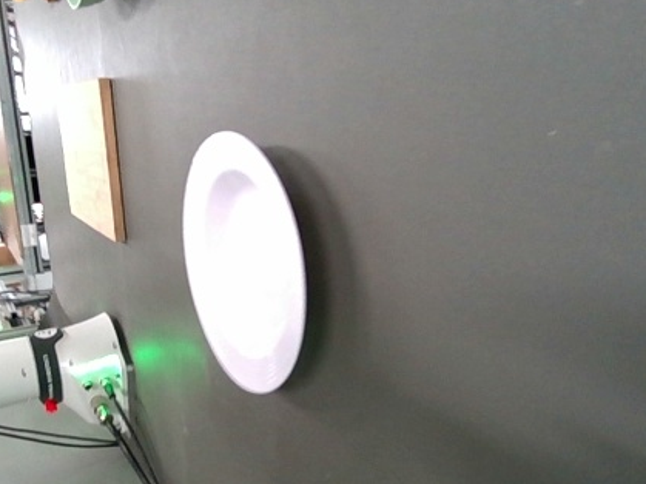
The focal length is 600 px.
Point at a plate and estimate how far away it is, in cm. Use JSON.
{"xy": [244, 259], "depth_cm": 53.4}
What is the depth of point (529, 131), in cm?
27.6
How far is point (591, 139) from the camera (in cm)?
25.1
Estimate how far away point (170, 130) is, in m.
0.67
